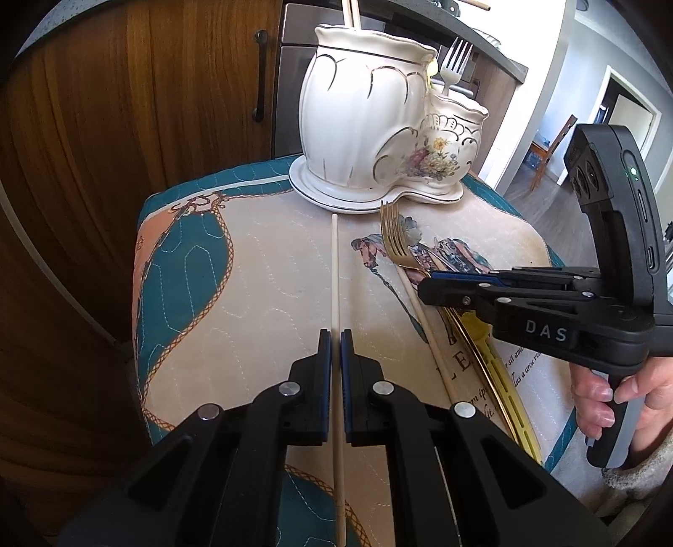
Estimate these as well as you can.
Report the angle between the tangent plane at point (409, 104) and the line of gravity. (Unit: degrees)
9
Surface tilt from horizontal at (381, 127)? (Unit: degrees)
86
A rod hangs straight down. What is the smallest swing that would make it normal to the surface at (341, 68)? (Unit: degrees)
75
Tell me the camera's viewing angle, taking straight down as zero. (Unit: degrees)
39
